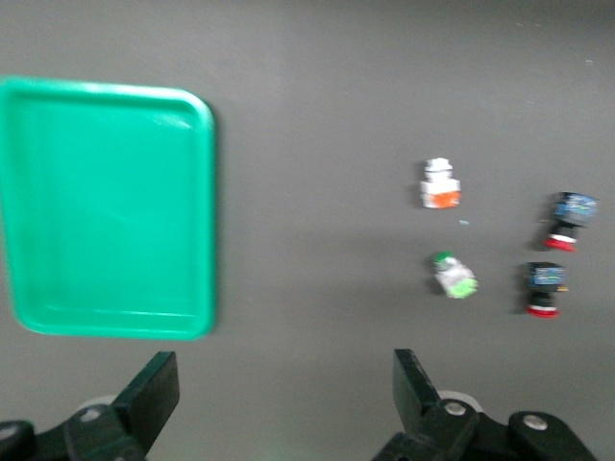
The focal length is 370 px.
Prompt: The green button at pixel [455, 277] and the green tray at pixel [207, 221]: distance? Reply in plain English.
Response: The direct distance between the green button and the green tray works out to 34.2 centimetres.

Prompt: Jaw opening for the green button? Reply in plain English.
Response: Edge to edge, the green button spans 4.3 centimetres.

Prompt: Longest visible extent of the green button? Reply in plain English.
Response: The longest visible dimension of the green button is 7.3 centimetres.

